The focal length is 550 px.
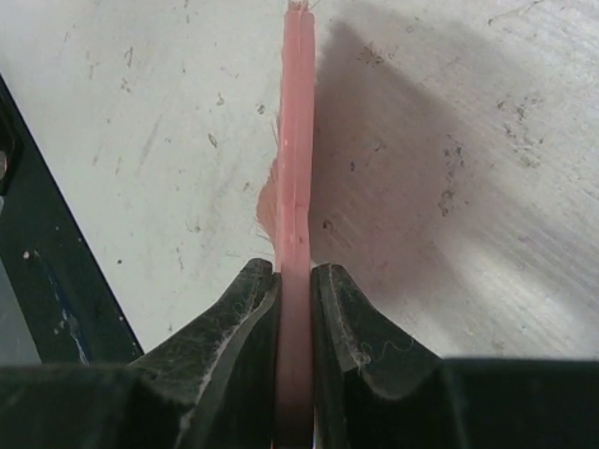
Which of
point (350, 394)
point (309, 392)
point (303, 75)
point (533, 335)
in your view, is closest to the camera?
point (350, 394)

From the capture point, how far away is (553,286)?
194mm

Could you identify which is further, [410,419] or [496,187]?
[496,187]

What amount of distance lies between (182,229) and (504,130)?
214 millimetres

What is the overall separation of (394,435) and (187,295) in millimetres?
313

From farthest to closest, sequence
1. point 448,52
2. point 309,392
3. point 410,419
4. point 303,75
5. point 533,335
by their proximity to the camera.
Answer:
1. point 448,52
2. point 533,335
3. point 303,75
4. point 309,392
5. point 410,419

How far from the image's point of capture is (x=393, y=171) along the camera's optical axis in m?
0.240

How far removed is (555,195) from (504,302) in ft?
0.143

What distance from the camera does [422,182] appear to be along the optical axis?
230 mm

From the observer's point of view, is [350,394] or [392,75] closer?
[350,394]

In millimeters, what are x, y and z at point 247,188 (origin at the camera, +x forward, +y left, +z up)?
(308, 29, 20)

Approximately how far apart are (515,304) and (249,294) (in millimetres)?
126

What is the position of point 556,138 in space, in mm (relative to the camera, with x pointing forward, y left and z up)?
(192, -91, 31)

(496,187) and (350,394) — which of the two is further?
(496,187)

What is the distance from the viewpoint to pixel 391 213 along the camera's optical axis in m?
0.242

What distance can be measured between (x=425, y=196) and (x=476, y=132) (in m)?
0.033

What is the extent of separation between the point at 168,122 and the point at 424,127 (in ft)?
0.635

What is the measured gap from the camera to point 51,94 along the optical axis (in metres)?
0.493

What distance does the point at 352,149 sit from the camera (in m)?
0.256

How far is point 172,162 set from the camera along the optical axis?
35.9 cm

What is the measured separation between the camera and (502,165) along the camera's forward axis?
0.206 m

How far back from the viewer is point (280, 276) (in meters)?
0.128

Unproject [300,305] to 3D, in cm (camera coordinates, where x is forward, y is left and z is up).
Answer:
(12.3, 0.0, -1.8)
